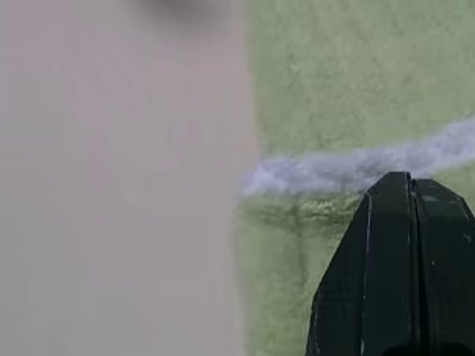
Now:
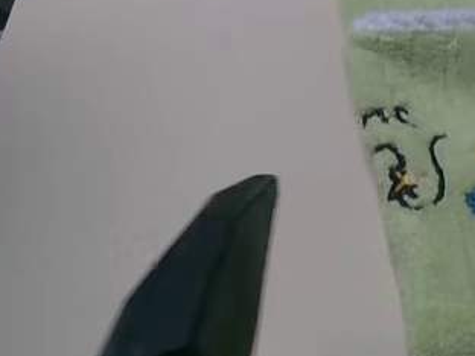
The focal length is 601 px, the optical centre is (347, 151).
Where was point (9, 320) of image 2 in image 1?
out of view
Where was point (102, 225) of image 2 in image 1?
out of view
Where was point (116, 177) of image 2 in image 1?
out of view
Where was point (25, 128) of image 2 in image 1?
out of view
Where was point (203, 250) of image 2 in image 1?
on the gripper
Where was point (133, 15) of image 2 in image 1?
out of view
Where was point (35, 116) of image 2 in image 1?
out of view
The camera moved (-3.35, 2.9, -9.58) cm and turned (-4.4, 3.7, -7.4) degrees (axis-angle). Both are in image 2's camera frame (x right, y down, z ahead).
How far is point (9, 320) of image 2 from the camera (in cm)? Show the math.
In image 1: out of view, so can't triangulate
Depth by eye ≈ 17.5 cm
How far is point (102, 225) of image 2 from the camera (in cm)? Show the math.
In image 1: out of view, so can't triangulate
Depth by eye ≈ 19.7 cm
